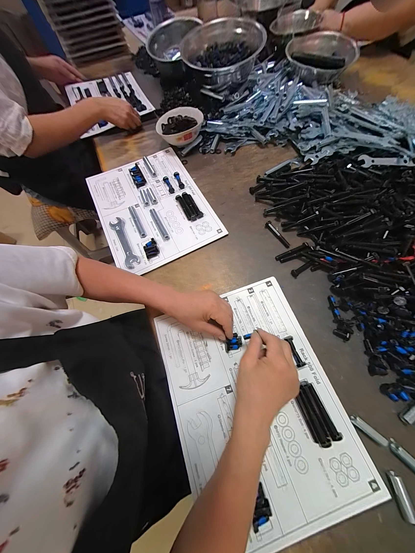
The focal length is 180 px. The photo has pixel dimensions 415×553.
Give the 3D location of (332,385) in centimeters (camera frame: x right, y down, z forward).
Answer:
(22.3, 19.5, 31.4)

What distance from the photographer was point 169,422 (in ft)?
1.006

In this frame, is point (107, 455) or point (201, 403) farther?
point (201, 403)

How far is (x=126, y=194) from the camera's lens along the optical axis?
509 mm

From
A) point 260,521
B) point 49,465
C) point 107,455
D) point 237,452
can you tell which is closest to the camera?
point 49,465

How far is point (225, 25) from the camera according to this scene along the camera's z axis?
0.596m

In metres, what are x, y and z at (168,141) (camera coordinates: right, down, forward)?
(-0.123, -0.423, 0.553)

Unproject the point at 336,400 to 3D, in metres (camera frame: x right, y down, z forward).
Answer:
(0.221, 0.214, 0.304)

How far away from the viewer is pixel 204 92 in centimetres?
59.1

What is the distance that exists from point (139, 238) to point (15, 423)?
1.245 ft

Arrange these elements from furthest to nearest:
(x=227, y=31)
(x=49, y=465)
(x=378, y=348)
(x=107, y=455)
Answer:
(x=227, y=31), (x=378, y=348), (x=107, y=455), (x=49, y=465)

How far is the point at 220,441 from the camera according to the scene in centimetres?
29.1

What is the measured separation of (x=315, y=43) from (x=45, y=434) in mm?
1242

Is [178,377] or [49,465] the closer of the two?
[49,465]

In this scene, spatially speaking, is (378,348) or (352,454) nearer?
(352,454)

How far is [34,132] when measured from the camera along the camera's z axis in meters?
0.491

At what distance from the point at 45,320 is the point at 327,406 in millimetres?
435

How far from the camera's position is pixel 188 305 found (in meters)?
0.312

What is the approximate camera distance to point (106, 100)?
526mm

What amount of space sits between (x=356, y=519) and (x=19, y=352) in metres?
0.485

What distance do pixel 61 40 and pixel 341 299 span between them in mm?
1436

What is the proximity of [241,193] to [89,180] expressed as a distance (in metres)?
0.448

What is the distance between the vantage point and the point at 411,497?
0.256 meters
